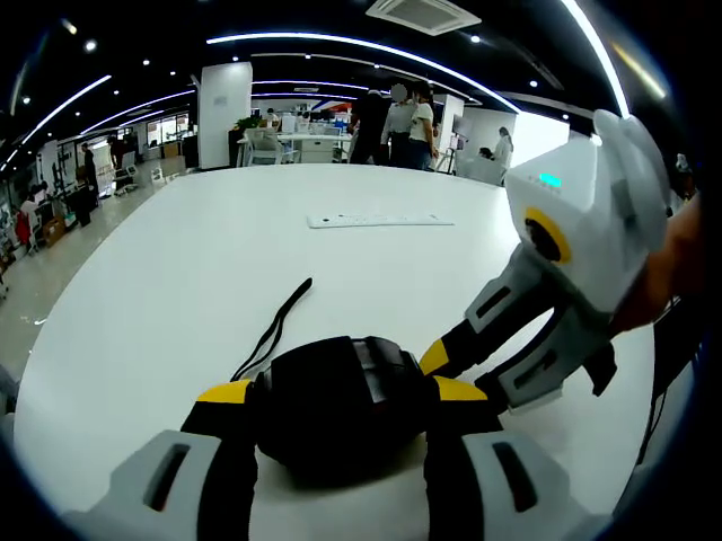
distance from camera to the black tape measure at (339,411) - 7.2 centimeters
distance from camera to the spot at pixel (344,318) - 21.6 centimeters
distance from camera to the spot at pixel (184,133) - 380.8 centimeters
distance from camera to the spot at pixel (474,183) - 105.0 centimeters
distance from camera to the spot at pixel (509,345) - 19.9 centimeters
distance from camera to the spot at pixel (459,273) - 30.2 centimeters
